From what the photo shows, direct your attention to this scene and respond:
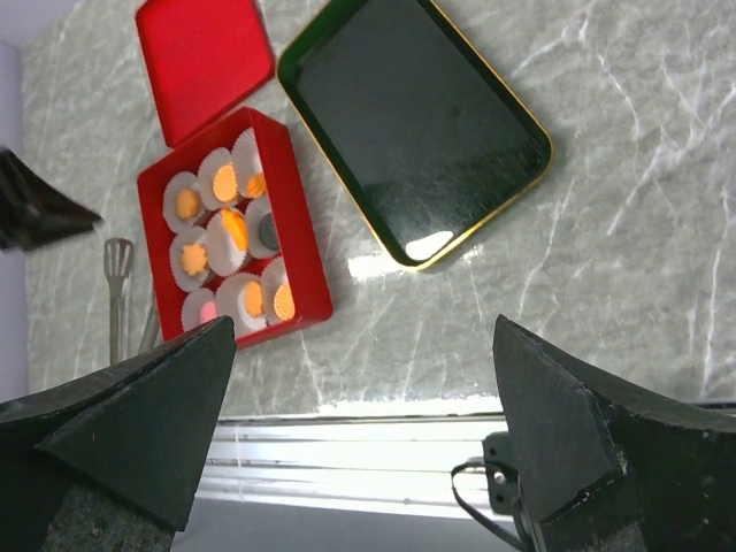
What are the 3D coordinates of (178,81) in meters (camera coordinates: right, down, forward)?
(-0.282, -0.273, 0.639)

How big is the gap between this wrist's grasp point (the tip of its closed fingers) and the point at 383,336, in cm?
32.5

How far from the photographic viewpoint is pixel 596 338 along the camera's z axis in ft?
1.25

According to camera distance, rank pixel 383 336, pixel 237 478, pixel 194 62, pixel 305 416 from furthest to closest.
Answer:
pixel 194 62 > pixel 237 478 > pixel 305 416 > pixel 383 336

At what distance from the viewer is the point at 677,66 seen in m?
0.37

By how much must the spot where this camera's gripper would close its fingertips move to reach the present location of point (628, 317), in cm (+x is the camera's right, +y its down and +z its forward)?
(21.3, 1.9, 22.2)

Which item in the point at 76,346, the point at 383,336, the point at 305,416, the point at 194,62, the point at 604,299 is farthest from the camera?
the point at 76,346

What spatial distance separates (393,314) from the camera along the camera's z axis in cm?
46.7

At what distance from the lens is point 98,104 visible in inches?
28.54

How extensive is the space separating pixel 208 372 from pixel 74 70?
87.3 centimetres

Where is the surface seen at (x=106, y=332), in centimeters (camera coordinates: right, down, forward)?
(-41.0, 9.1, 68.1)

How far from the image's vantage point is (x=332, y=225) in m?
0.51

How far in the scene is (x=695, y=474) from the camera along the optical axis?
0.05m

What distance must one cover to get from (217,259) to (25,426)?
1.683 ft

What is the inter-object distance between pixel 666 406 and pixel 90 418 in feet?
0.32

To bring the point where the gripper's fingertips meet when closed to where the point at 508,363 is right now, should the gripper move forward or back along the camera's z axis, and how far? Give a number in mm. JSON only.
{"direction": "back", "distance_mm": 19}

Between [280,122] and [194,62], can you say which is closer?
[280,122]

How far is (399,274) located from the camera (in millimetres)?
467

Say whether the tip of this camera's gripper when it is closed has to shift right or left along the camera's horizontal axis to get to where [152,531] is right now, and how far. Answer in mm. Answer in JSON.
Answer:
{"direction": "left", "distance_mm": 44}

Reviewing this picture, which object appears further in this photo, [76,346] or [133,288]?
[76,346]

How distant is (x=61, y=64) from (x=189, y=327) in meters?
0.58

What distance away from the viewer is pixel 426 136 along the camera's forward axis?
0.46 m

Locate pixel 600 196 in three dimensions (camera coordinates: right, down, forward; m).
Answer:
(0.193, -0.066, 0.386)

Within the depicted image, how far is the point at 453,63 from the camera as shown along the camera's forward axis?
450 mm

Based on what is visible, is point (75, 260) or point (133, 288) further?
point (75, 260)

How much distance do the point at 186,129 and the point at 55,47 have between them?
1.326 feet

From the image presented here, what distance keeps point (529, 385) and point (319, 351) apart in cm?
41.0
